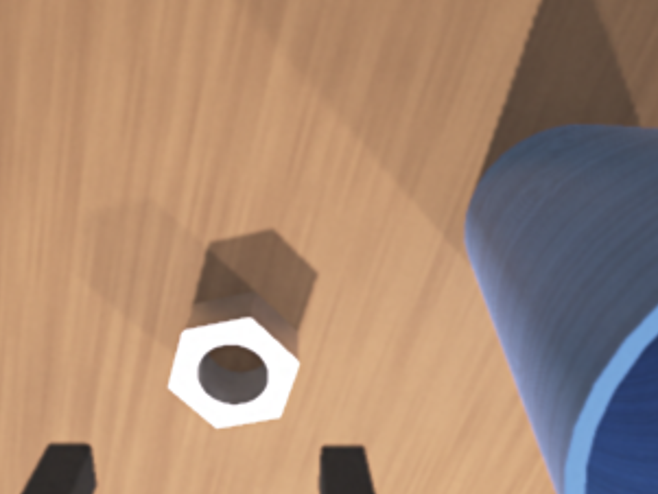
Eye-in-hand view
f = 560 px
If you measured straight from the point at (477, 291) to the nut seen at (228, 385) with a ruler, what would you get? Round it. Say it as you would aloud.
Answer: Nine centimetres.
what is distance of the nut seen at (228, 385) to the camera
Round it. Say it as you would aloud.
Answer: Twenty centimetres.
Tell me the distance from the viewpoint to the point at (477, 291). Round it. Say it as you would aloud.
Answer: Twenty centimetres.
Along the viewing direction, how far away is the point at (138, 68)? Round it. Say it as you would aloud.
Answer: Sixteen centimetres.
